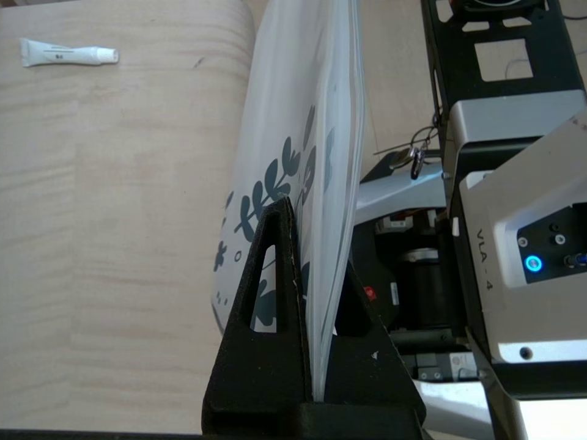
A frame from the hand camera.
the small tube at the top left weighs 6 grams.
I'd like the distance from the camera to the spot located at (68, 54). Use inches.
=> roughly 10.6 inches
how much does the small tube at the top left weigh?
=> it weighs 6 grams.
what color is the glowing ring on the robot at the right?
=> the glowing ring is blue.
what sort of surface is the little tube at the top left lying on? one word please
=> table
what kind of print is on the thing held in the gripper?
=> dark leaves and flowers
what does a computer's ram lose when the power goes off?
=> the data stored in it
